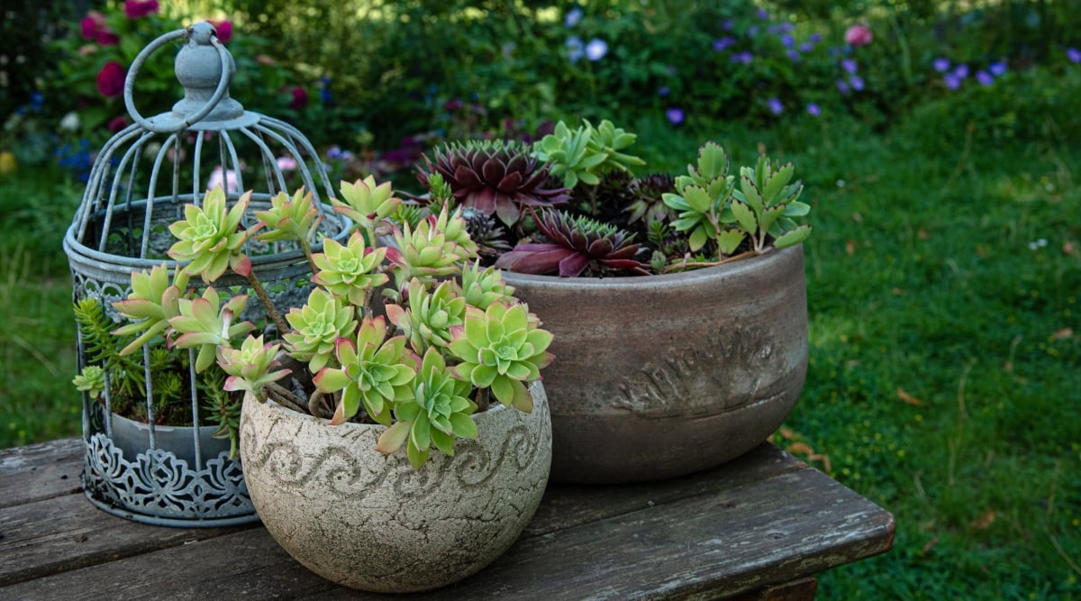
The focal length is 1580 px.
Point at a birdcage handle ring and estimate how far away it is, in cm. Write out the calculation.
Pixel: (209, 103)
Edges: (134, 120), (220, 41)
Size in pixels = sqrt((220 - 134)^2 + (120 - 41)^2) = 117 px
Actual size: about 7.3 cm
Depth = focal length * actual size / size in pixels = 1580 * 7.3 / 117 = 98.6 cm
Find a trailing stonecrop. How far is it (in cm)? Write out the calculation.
Pixel: (352, 317)
Edges: (131, 277), (550, 356)
Size in pixels = sqrt((550 - 131)^2 + (356 - 277)^2) = 426 px
Actual size: about 24.3 cm
Depth = focal length * actual size / size in pixels = 1580 * 24.3 / 426 = 90.1 cm
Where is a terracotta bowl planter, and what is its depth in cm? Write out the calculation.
Pixel: (391, 497)
Edges: (249, 491), (540, 496)
Size in pixels = sqrt((540 - 249)^2 + (496 - 491)^2) = 291 px
Actual size: about 16.6 cm
Depth = focal length * actual size / size in pixels = 1580 * 16.6 / 291 = 90.1 cm
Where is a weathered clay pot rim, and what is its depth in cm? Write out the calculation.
Pixel: (659, 277)
Edges: (510, 283), (802, 247)
Size in pixels = sqrt((802 - 510)^2 + (283 - 247)^2) = 294 px
Actual size: about 18.6 cm
Depth = focal length * actual size / size in pixels = 1580 * 18.6 / 294 = 100.0 cm
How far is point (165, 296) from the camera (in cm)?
90.3
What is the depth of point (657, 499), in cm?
104.9
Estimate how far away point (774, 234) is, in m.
1.05
